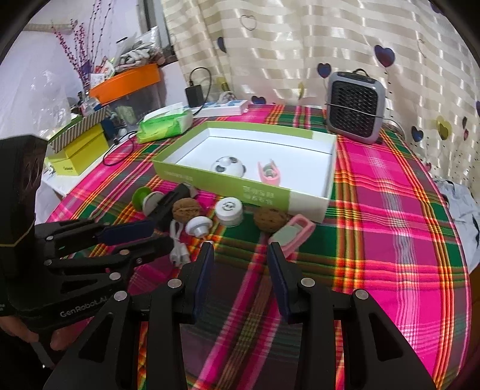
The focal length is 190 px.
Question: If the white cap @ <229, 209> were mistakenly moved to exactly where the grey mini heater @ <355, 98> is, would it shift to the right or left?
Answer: right

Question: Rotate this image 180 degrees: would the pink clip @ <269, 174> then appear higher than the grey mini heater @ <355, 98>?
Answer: yes

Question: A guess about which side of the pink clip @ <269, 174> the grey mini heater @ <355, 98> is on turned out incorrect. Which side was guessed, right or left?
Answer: left

